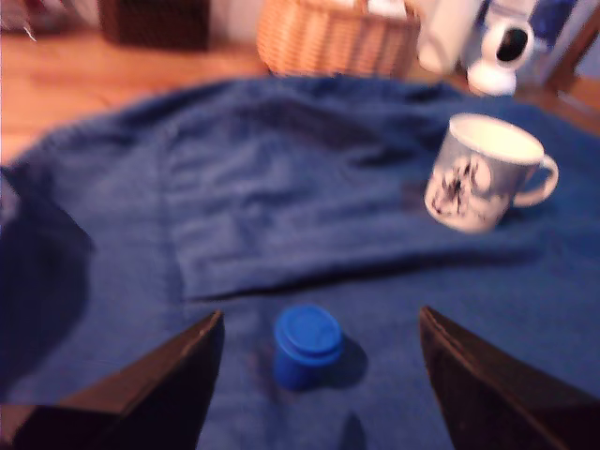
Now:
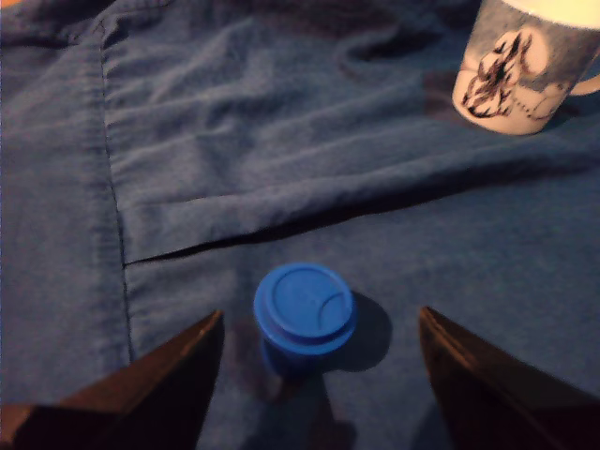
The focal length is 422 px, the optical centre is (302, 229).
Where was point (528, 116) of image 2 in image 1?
[480, 218]
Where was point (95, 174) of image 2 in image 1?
[162, 238]
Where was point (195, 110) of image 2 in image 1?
[232, 197]
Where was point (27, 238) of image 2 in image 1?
[116, 279]
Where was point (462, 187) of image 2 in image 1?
[427, 267]
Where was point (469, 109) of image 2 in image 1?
[436, 209]
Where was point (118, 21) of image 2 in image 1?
[179, 130]
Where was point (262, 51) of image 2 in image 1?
[283, 157]
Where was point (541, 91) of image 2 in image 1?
[488, 201]
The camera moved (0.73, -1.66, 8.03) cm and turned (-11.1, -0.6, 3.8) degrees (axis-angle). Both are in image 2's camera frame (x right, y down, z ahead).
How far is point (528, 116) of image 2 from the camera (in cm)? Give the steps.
Match in image 1: (480, 218)
Lens distortion: small
With the camera's turn undone = (480, 218) rotated by (11.1, 0.6, -3.8) degrees = (486, 122)
Shift in x = 486 − 528 = -42 px
Pixels from centre = 486 − 302 = 184 px
Depth = (focal length × move right − pixels from centre × move ahead) ÷ shift = (422 × 0.73 − 184 × 8.03) ÷ (-42) = (308.06 − 1477.52) ÷ (-42) = -1169.46 ÷ (-42) = 27.8 cm
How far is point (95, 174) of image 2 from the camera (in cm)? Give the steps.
Match in image 1: (162, 238)
Lens distortion: small
With the camera's turn undone = (162, 238) rotated by (11.1, 0.6, -3.8) degrees = (163, 165)
Shift in x = 163 − 95 = 68 px
Pixels from centre = 163 − 302 = -139 px
Depth = (focal length × move right − pixels from centre × move ahead) ÷ shift = (422 × 0.73 − (-139) × 8.03) ÷ 68 = (308.06 − (-1116.17)) ÷ 68 = 1424.23 ÷ 68 = 20.9 cm
